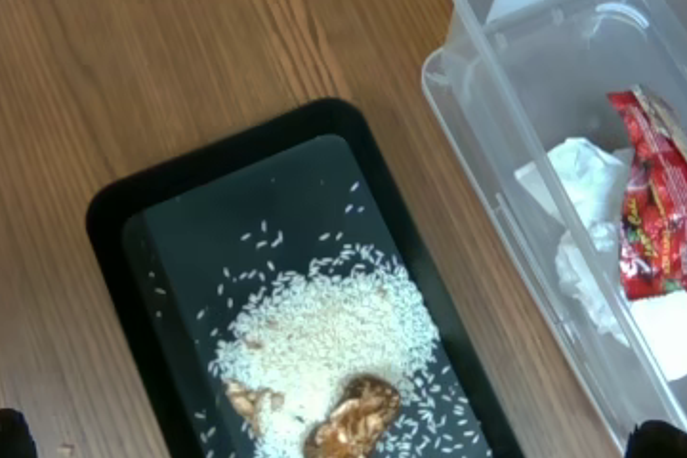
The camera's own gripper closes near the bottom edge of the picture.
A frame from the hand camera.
Question: Compute the distance between the fingertips and the red wrapper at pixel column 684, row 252.
Answer: 13.2in

Question: Would the hand remain short of the black tray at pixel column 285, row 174 following a 6.5in forward move along its axis? Answer yes or no.
Answer: Yes

Question: How far to the side of the end effector does the brown food scrap at pixel column 344, row 437 lie?
Answer: Right: 0.3in

Question: Along the approach vector, what's the offset from the TCP to the brown food scrap at pixel column 344, row 437?
Answer: 8.4in

